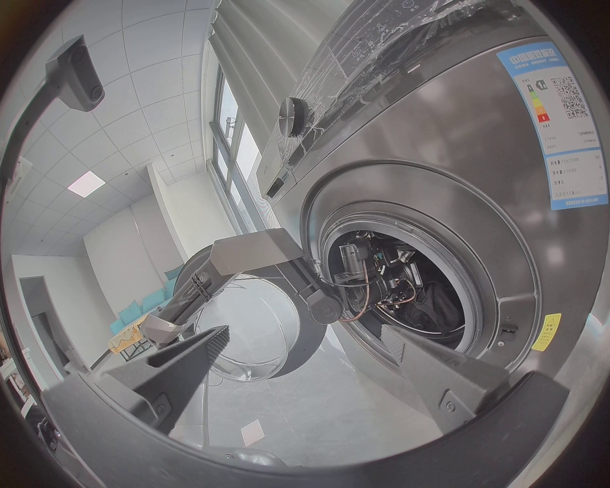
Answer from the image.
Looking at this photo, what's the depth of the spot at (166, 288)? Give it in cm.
305.0 centimeters
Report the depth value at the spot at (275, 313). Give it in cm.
39.7 centimeters
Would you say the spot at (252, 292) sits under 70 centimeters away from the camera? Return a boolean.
true
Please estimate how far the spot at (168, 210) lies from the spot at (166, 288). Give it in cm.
187.4 centimeters
